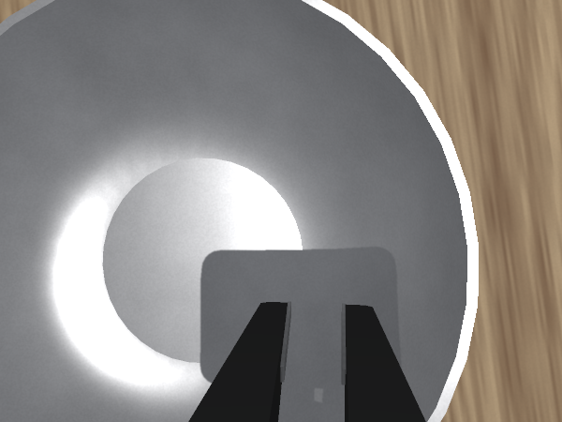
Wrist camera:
Input: I'd like the distance from the camera to the bowl at (172, 212).
Output: 24 centimetres
Input: So how far away from us is the surface at (144, 143) in this picture?
Output: 24 centimetres
Input: Depth to the surface at (408, 61), please.
Output: 23 centimetres
Input: Please estimate how far the surface at (249, 278) lies from the bowl at (172, 212).
Output: 4 centimetres
Input: Estimate the camera's range to the surface at (552, 228).
Output: 23 centimetres
Input: Quick one: depth of the surface at (380, 187)?
Output: 21 centimetres
Input: what is distance of the surface at (389, 158) to the camera
Output: 21 centimetres
Input: Report the depth value at the surface at (249, 278).
Output: 23 centimetres
